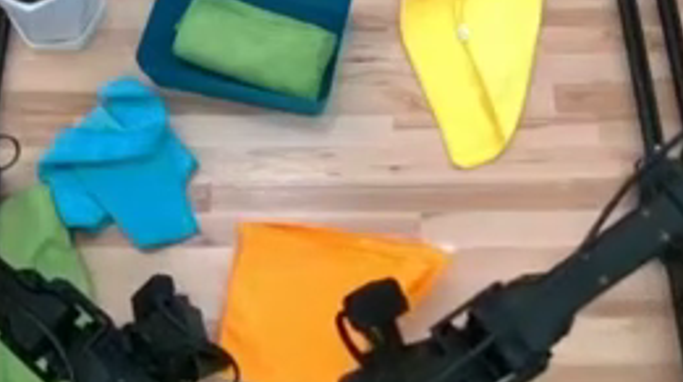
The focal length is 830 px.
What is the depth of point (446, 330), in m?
0.720
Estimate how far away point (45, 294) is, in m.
0.782
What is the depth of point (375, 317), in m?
0.826
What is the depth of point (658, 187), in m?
0.652
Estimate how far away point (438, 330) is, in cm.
71.7
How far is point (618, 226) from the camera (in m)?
0.659
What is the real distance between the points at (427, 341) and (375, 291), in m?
0.081
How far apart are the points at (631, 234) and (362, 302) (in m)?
0.284
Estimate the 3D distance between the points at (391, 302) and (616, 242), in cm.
26.2
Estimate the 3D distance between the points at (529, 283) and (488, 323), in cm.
4.8
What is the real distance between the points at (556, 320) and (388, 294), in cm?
21.0
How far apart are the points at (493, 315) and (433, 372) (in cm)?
6.9
